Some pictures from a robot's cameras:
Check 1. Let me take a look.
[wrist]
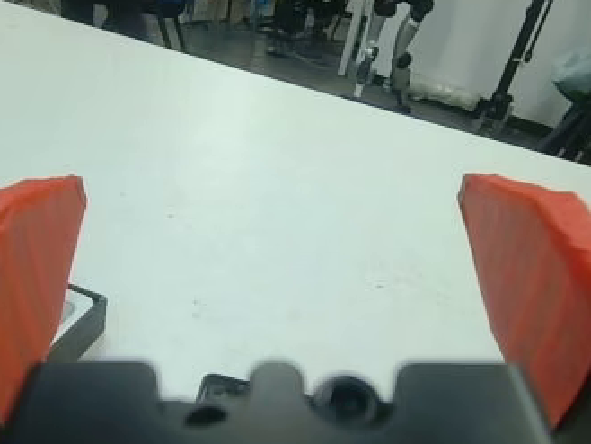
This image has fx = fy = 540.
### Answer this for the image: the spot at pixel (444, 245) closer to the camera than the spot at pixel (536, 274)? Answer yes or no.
no

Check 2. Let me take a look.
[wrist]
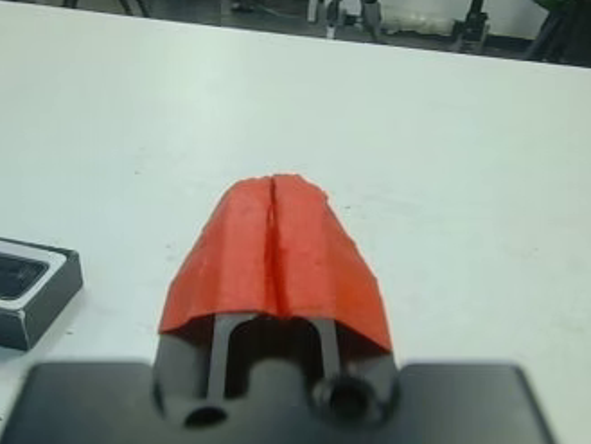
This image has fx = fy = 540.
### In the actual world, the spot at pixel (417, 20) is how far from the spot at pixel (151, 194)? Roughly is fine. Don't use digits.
three thousand three hundred eighty-five millimetres

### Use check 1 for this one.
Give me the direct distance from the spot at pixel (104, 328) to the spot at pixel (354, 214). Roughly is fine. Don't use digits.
two hundred twenty-five millimetres

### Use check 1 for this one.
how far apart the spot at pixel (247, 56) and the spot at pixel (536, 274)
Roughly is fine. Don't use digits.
three thousand four hundred twenty-nine millimetres

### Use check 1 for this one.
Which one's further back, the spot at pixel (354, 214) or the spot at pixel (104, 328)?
the spot at pixel (354, 214)

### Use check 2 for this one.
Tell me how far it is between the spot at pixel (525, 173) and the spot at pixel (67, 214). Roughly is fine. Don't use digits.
three hundred twenty-four millimetres

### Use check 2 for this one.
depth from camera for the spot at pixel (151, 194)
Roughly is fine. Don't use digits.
three hundred forty-four millimetres

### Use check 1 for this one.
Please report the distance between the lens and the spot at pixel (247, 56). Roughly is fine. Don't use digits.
three thousand three hundred forty-five millimetres

